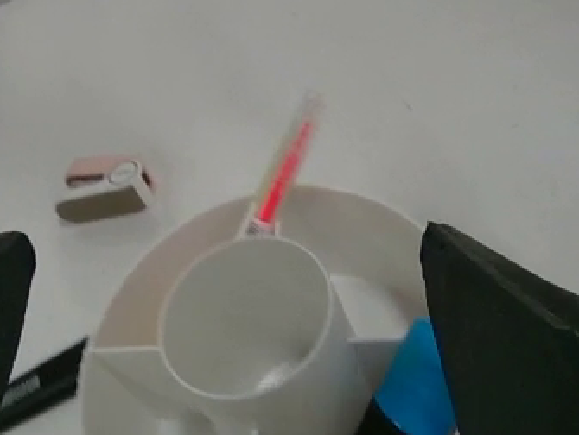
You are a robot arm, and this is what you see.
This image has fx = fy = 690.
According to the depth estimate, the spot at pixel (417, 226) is 262 mm from the camera.
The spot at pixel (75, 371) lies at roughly 364 mm from the camera.
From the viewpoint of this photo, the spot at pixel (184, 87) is 510 mm away.
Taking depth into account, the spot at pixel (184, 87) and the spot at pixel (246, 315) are 292 mm apart.
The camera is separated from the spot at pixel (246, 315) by 258 mm.
